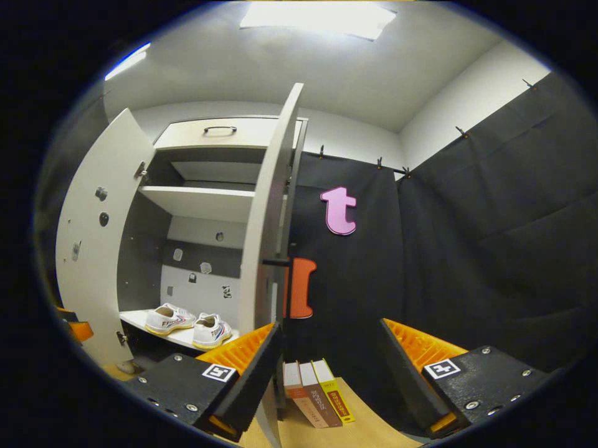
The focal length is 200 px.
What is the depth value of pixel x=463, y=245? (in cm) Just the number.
54.9

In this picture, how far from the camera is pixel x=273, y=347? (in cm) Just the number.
11.3

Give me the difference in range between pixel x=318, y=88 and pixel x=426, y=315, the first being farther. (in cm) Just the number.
98.6

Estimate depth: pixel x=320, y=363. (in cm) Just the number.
46.6

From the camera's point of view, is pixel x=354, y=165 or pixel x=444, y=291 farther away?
pixel x=354, y=165

